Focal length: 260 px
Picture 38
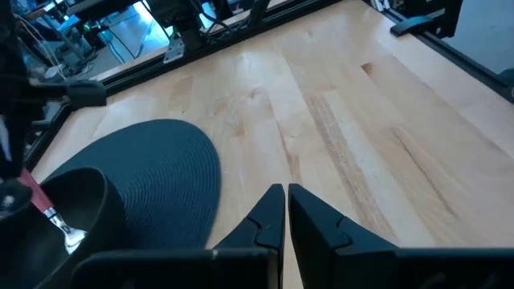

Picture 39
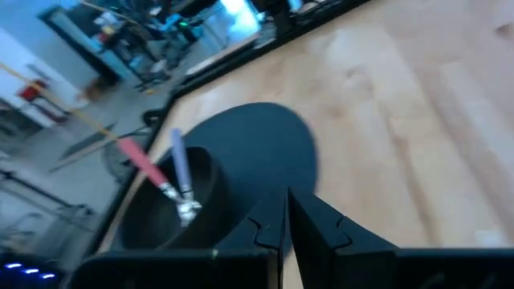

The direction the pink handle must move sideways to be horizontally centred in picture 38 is right.
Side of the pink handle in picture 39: left.
